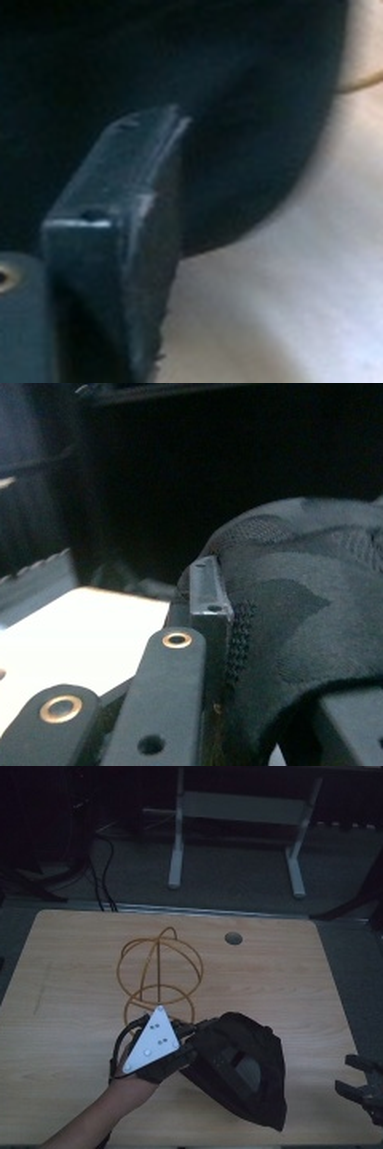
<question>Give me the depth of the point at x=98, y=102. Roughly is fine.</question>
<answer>approx. 17 centimetres</answer>
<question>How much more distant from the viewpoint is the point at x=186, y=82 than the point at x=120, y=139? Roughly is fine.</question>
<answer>approx. 8 centimetres</answer>
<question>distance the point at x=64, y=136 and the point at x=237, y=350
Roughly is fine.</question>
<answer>approx. 16 centimetres</answer>
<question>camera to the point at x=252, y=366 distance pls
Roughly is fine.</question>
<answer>approx. 30 centimetres</answer>
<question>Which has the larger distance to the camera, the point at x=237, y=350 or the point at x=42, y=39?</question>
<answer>the point at x=237, y=350</answer>
